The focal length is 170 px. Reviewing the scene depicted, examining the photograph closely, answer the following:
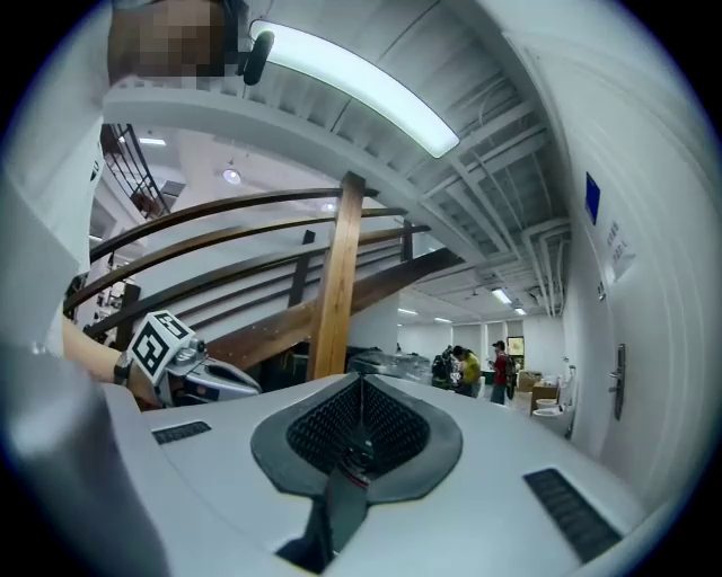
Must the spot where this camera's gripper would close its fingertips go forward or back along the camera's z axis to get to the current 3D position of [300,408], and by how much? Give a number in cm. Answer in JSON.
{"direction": "back", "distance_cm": 4.4}

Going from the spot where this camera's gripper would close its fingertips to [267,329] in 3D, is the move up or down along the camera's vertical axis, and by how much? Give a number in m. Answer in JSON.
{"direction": "down", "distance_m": 0.148}

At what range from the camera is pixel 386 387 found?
9.2 cm

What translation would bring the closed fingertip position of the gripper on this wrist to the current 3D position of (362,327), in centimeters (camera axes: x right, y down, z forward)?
(0.0, 50.9, 244.7)

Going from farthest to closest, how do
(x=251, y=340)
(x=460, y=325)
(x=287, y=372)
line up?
(x=460, y=325) > (x=287, y=372) > (x=251, y=340)

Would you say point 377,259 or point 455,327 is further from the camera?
point 455,327

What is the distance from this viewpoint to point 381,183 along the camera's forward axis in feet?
3.996

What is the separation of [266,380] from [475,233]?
9.134 feet

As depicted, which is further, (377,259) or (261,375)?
(377,259)

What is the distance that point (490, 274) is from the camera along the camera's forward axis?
9.806ft

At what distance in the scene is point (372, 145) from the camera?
111.1 centimetres

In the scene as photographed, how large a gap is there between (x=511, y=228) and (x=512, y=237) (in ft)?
0.568

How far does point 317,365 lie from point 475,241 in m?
2.348

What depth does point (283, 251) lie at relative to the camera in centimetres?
82.3

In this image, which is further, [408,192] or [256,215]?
[256,215]

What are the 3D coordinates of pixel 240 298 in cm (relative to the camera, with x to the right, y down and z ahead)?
(-146.7, 9.1, 179.2)

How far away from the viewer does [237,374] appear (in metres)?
0.222

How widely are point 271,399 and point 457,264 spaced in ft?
8.629

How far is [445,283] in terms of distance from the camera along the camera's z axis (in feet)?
10.510

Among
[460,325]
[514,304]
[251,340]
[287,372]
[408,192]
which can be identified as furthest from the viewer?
[460,325]

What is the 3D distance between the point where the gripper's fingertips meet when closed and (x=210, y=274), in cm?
85.8

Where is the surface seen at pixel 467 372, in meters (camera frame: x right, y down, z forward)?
(1.714, 1.347, 2.388)

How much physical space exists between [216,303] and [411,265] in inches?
85.70

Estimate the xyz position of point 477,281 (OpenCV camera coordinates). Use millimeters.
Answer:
(2210, -181, 2929)

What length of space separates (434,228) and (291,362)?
1825mm

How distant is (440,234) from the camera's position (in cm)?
174.3

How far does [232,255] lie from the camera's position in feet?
5.769
